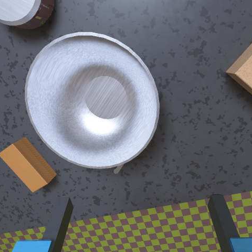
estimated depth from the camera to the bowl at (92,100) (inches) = 11
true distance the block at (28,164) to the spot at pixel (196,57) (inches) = 11
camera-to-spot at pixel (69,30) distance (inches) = 10
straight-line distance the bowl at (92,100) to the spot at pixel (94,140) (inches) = 2
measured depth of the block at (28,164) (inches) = 12
